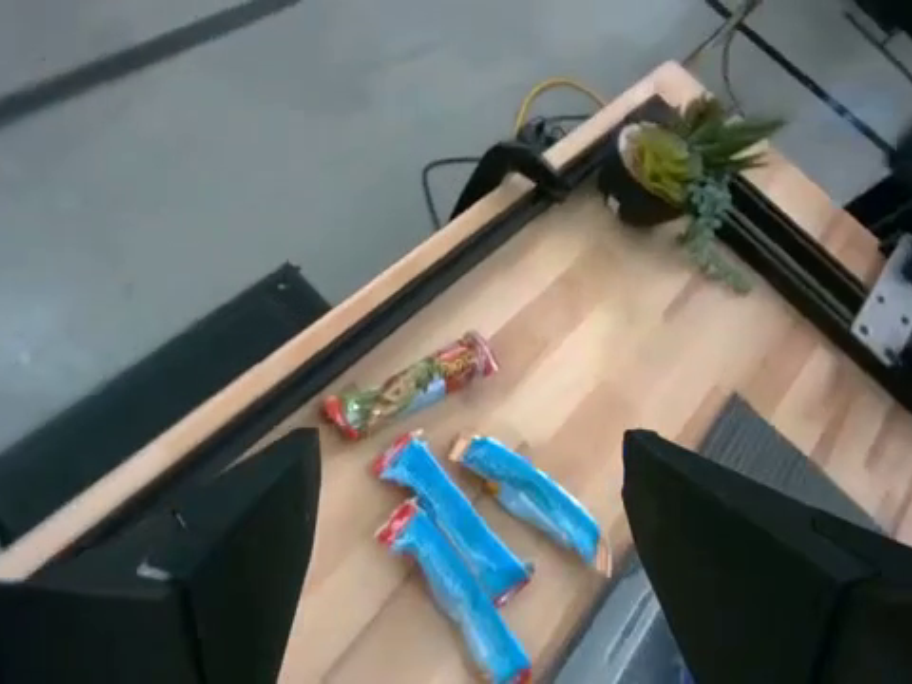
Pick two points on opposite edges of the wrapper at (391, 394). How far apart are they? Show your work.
True size: about 12.9 cm
Endpoints: (331, 422), (488, 351)
Size in the image = sqrt((488 - 331)^2 + (422 - 351)^2) = 172 px
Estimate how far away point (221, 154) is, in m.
1.521
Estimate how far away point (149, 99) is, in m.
1.540
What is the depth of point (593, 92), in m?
1.985
